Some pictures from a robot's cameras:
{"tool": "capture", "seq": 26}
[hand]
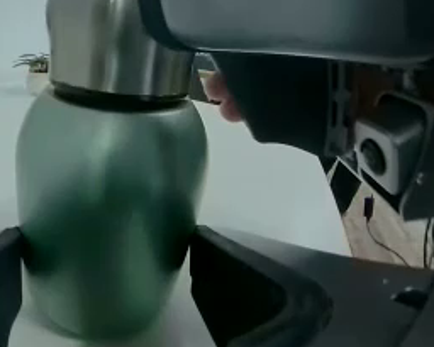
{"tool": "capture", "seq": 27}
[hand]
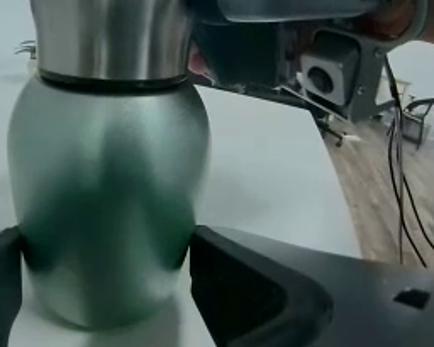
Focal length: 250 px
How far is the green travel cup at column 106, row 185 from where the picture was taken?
46 mm.
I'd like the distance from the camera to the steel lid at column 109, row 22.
35 mm.
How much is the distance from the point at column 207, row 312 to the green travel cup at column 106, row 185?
50 mm.
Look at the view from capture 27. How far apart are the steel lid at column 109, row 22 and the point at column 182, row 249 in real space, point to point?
61 mm.
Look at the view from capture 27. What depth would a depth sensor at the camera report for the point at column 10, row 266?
52 mm.
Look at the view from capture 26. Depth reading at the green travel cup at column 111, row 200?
51 mm.
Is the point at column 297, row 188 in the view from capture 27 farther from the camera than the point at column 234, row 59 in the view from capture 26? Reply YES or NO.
YES.
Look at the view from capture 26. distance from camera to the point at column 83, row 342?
87 mm.
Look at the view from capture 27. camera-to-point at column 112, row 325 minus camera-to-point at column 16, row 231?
41 mm.
